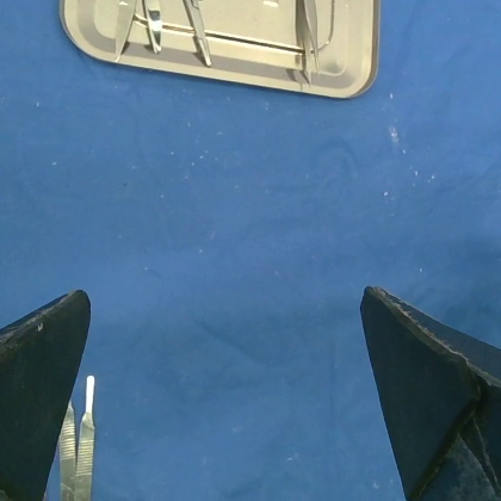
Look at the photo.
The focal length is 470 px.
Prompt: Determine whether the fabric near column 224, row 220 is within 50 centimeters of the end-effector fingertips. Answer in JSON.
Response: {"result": true}

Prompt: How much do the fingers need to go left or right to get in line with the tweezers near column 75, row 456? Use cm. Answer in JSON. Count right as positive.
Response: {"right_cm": -10.9}

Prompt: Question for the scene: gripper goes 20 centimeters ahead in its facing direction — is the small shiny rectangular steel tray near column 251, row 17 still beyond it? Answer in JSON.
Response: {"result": true}

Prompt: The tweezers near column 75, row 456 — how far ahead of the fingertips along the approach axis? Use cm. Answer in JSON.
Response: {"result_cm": 0.7}

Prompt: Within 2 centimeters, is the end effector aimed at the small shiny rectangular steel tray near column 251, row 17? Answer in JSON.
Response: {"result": false}

